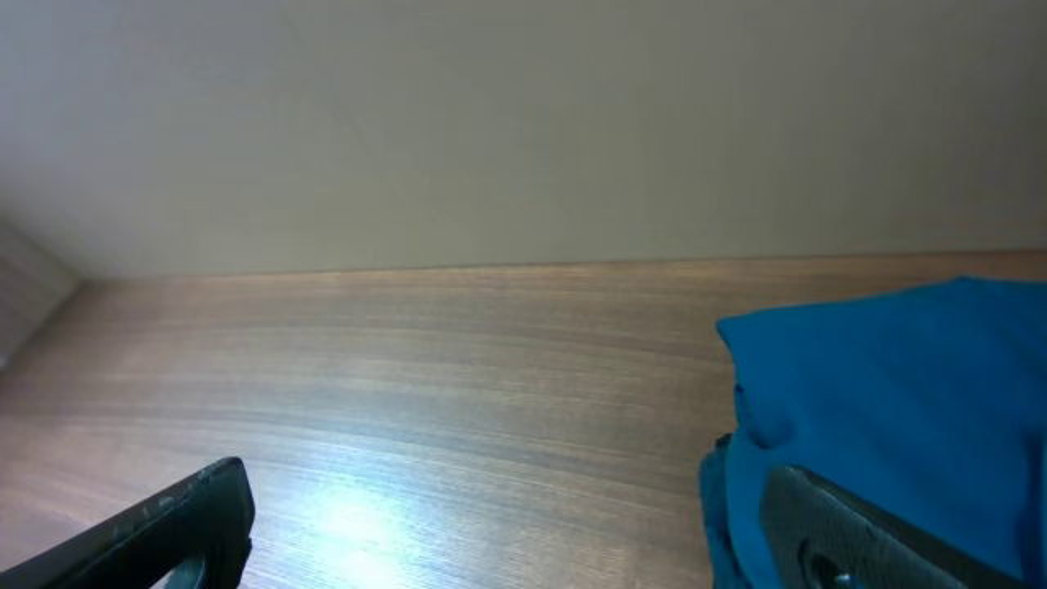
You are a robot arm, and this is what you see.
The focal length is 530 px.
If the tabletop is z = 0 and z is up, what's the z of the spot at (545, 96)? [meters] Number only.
0.205
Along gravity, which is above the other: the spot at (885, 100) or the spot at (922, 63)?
spot at (922, 63)
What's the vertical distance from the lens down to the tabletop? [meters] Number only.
0.415
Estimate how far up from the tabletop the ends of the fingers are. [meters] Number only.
0.327
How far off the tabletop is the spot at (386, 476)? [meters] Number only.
0.000
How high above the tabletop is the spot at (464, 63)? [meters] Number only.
0.247
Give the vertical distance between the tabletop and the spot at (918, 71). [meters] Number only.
0.177
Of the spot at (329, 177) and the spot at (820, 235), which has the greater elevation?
spot at (329, 177)
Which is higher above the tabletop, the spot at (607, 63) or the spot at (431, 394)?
spot at (607, 63)
